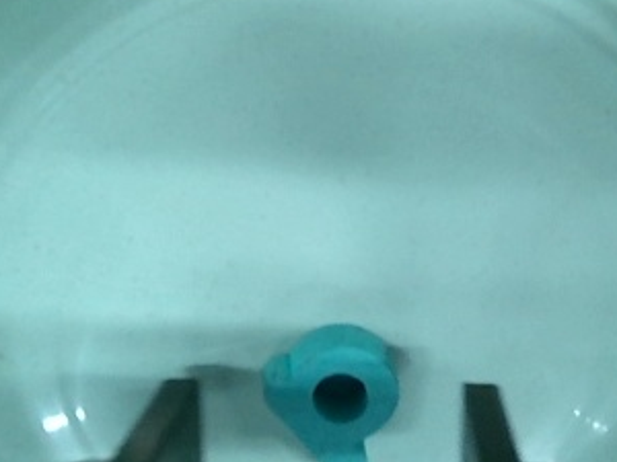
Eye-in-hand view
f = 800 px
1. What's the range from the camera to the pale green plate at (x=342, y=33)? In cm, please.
~13.8 centimetres
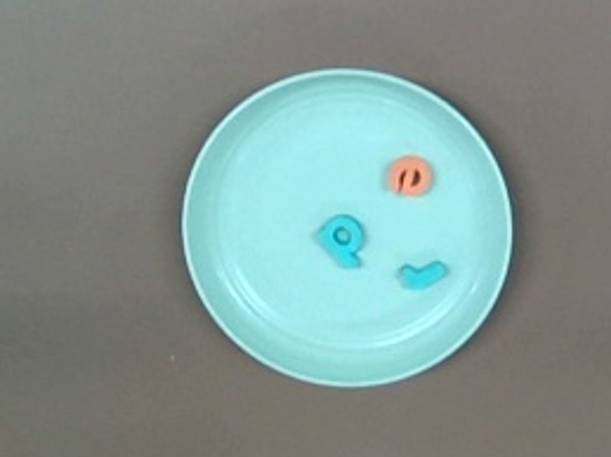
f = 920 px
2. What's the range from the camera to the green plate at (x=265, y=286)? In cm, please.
~59.3 centimetres
